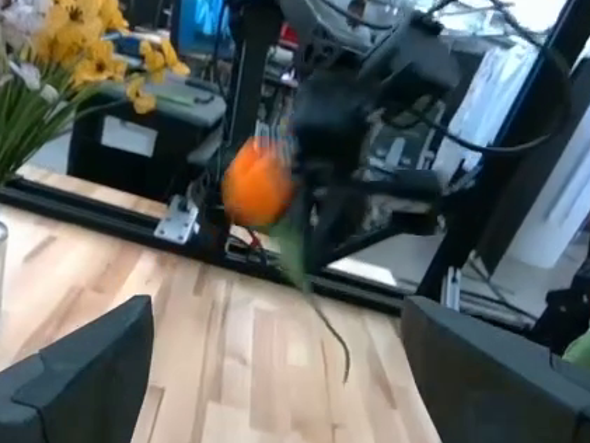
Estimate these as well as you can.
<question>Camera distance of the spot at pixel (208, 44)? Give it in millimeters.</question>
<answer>1052 mm</answer>
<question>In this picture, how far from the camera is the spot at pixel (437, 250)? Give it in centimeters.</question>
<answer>72.2 cm</answer>
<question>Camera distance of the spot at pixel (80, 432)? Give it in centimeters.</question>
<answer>6.4 cm</answer>
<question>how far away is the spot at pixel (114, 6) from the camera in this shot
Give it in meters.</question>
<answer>0.335 m</answer>
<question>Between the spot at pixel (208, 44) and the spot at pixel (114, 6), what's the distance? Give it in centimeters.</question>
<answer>76.2 cm</answer>
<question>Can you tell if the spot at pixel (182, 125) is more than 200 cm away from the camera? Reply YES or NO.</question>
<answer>NO</answer>
